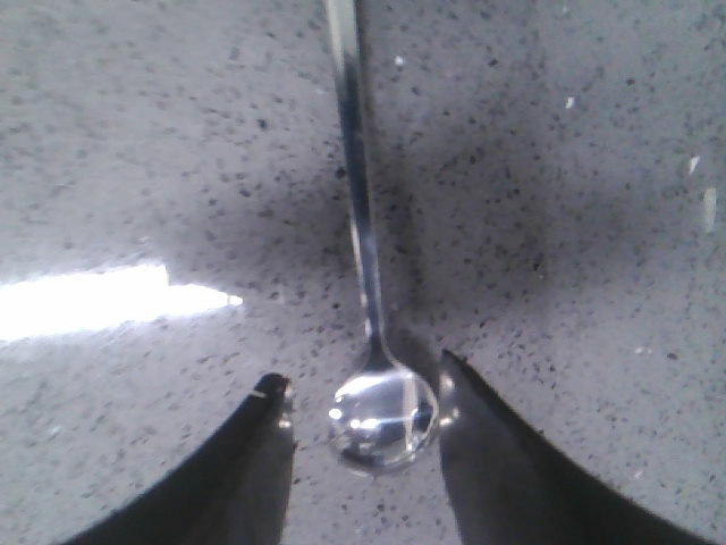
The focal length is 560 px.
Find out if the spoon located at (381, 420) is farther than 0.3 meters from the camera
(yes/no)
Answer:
no
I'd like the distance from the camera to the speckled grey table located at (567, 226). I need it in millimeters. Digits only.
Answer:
181
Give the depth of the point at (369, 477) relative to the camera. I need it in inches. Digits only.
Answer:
7.6
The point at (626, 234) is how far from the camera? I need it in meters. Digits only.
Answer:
0.184
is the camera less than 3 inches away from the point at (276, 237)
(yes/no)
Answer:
no
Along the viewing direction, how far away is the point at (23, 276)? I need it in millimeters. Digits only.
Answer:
166
